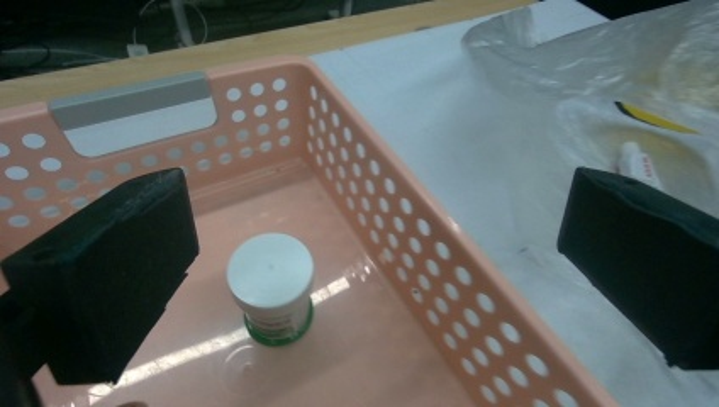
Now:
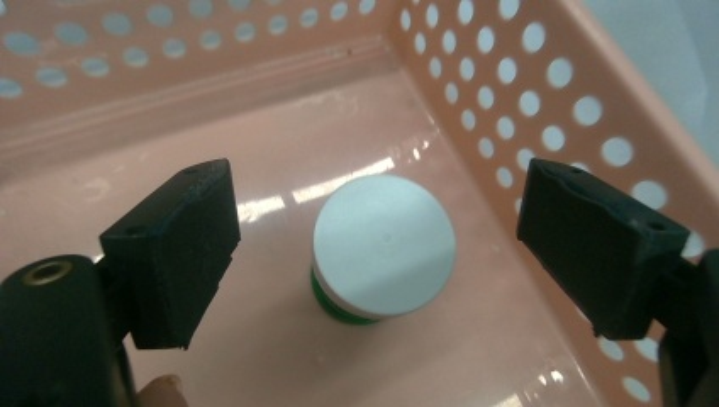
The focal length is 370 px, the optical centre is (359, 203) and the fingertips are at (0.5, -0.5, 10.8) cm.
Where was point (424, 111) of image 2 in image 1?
[328, 202]
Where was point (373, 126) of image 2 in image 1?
[293, 214]
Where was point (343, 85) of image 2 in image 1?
[273, 191]
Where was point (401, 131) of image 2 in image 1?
[312, 216]
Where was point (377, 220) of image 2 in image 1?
[266, 257]
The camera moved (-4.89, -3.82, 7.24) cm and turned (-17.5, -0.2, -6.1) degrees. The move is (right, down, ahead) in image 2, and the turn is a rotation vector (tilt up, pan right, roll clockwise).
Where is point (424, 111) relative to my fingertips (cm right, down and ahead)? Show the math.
Match in image 1: (328, 202)
Lens distortion: small
Corrected for the turn = (328, 202) rotated by (17.5, 0.2, 6.1) degrees = (334, 82)
Shift in x = 334 - 424 = -90 px
Pixels from centre = 334 - 359 = -25 px
Depth = (focal length * move right - pixels from centre * move ahead) / shift = (370 * (-4.89) - (-25) * 7.24) / (-90) = (-1809.3 - (-181)) / (-90) = -1628.3 / (-90) = 18.1 cm
Right of the camera = (x - centre x) * depth / focal length = (424 - 359) * 18.1 / 370 = 3.2 cm
Down from the camera = (y - centre y) * depth / focal length = (111 - 203) * 18.1 / 370 = -4.5 cm
From the fingertips = (right, down, depth) - fingertips = (3.2, -4.5, 18.1) - (0.5, -0.5, 10.8) = (2.7, -4.0, 7.3) cm
Between the fingers? no
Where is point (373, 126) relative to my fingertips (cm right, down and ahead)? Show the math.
Match in image 1: (293, 214)
Lens distortion: small
Corrected for the turn = (293, 214) rotated by (17.5, 0.2, 6.1) degrees = (297, 91)
Shift in x = 297 - 373 = -76 px
Pixels from centre = 297 - 359 = -62 px
Depth = (focal length * move right - pixels from centre * move ahead) / shift = (370 * (-4.89) - (-62) * 7.24) / (-76) = (-1809.3 - (-448.88)) / (-76) = -1360.42 / (-76) = 17.9 cm
Right of the camera = (x - centre x) * depth / focal length = (373 - 359) * 17.9 / 370 = 0.7 cm
Down from the camera = (y - centre y) * depth / focal length = (126 - 203) * 17.9 / 370 = -3.7 cm
From the fingertips = (right, down, depth) - fingertips = (0.7, -3.7, 17.9) - (0.5, -0.5, 10.8) = (0.2, -3.2, 7.1) cm
Between the fingers? no
